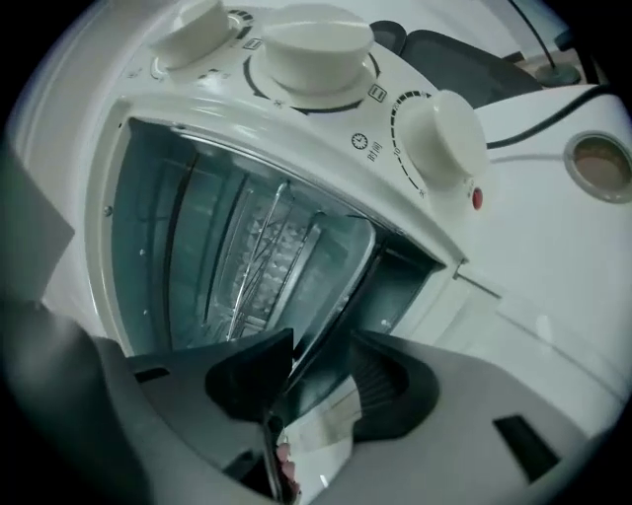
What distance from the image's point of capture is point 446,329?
0.069m

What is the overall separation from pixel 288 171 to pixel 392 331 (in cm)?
12.7

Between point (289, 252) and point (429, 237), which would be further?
point (289, 252)

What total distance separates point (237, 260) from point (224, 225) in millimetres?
93

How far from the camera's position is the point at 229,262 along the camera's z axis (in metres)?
0.298

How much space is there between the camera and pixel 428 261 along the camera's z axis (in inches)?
3.63

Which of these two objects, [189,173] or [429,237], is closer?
[429,237]

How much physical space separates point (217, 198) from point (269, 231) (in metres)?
0.116

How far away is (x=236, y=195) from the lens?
0.224 metres

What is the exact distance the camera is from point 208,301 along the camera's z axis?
275 mm

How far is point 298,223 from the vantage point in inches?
11.80

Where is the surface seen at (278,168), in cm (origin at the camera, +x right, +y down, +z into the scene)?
(-2.1, -4.6, 7.1)

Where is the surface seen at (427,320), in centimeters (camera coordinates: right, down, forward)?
(7.2, 4.3, 8.2)

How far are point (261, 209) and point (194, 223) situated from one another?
12.7 centimetres

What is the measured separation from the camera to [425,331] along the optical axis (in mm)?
80

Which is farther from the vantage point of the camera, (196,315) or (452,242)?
(196,315)

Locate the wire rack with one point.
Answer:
[261,246]

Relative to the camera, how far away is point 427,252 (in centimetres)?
7.8
